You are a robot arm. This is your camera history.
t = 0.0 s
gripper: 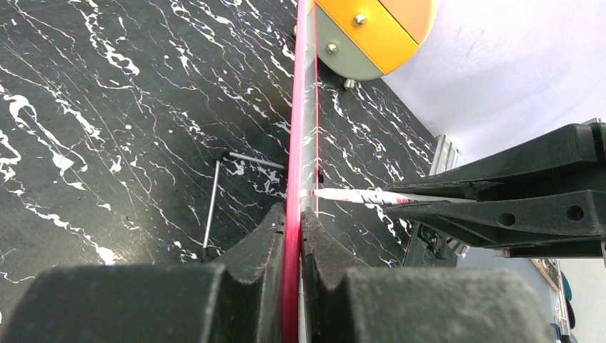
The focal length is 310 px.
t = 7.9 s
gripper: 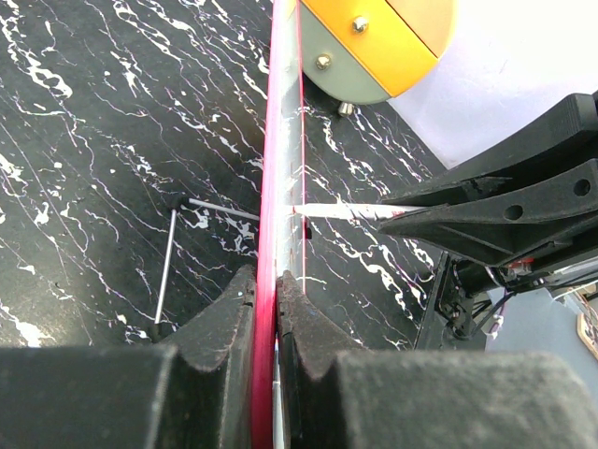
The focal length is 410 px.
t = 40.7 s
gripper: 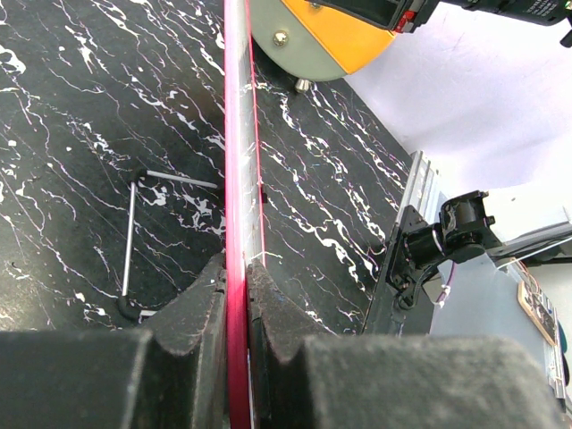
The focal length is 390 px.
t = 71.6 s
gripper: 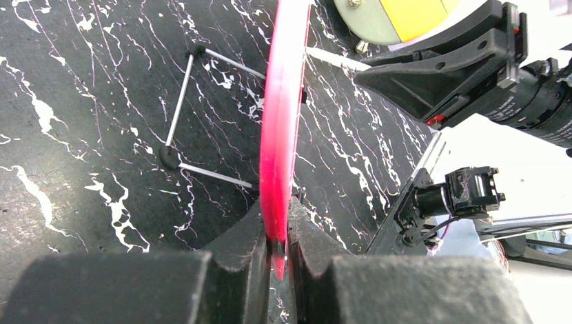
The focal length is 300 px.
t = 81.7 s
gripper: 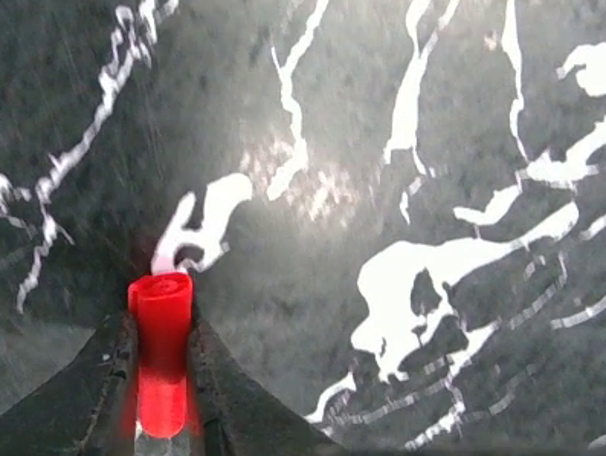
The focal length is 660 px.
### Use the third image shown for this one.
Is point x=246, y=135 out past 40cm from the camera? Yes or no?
no

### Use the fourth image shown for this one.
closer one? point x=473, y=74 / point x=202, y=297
point x=202, y=297

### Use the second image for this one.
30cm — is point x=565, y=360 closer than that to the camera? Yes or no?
no

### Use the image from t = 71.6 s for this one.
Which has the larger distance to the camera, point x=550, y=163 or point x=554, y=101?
point x=550, y=163

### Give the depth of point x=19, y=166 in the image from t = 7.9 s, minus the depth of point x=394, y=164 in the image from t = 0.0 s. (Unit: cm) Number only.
-32.7

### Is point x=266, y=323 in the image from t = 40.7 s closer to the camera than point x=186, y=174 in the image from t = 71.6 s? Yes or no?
yes

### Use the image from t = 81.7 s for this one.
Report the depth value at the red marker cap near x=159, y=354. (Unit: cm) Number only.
13.6

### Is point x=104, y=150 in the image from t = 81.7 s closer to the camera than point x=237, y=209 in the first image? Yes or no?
yes

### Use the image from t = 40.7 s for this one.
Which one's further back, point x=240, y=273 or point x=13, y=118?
point x=13, y=118

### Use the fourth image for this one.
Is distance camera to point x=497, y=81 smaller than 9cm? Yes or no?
no

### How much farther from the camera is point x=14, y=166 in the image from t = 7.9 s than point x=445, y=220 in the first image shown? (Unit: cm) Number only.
9.7

